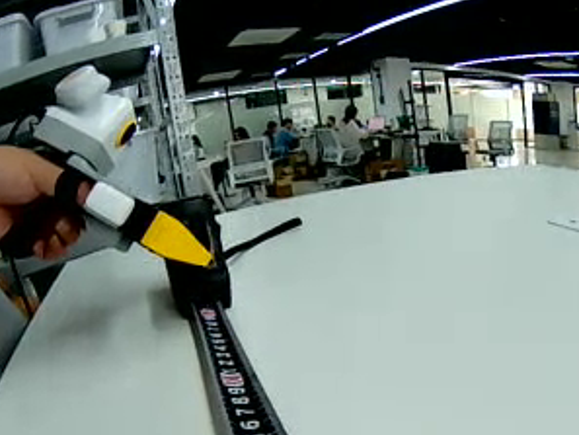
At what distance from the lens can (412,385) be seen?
0.179 m

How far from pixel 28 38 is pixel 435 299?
1.457 meters

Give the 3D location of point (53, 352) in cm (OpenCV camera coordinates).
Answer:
(-19.2, 9.7, 28.1)

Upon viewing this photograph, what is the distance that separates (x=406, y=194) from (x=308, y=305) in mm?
441

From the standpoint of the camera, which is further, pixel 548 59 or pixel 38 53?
pixel 548 59

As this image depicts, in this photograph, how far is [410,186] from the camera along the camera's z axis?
0.749 metres

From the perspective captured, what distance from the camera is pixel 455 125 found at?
5.512 metres

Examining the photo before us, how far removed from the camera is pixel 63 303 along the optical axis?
1.332 feet

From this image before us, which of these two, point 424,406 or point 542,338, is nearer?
point 424,406

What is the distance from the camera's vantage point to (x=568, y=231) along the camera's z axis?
38.8 centimetres

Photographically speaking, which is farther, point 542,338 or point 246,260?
point 246,260

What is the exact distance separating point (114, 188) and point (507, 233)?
1.233 ft

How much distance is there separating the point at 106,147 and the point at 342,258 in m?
0.231

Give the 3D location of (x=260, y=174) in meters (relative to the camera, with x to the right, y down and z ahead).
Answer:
(-0.299, -0.450, 4.255)

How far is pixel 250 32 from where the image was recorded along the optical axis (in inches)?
203.32

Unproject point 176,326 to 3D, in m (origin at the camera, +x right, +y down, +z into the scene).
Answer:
(-0.085, 0.078, 0.290)

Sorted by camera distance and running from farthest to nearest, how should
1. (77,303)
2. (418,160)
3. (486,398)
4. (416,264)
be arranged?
(418,160) → (77,303) → (416,264) → (486,398)

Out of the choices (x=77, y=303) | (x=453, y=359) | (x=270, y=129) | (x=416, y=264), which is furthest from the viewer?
(x=270, y=129)

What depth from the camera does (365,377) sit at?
7.54 inches

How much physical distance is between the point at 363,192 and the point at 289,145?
5.322 metres

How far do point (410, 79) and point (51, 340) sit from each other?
6.330 meters

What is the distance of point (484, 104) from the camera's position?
19.050 feet

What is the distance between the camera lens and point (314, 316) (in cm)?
26.8
